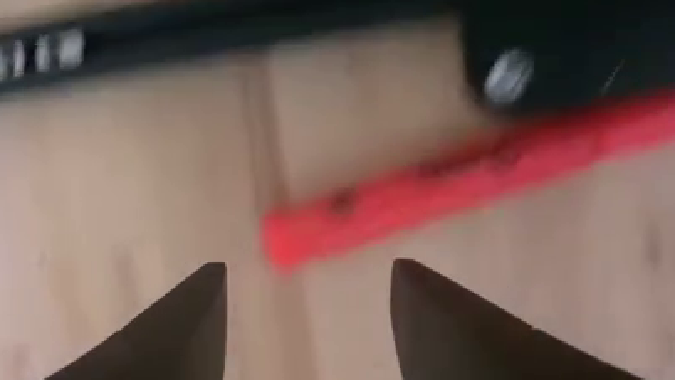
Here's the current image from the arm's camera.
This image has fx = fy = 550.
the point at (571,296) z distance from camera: 18 cm
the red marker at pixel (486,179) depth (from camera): 16 cm
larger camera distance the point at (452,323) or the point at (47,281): the point at (47,281)
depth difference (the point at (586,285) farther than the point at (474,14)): 5 cm
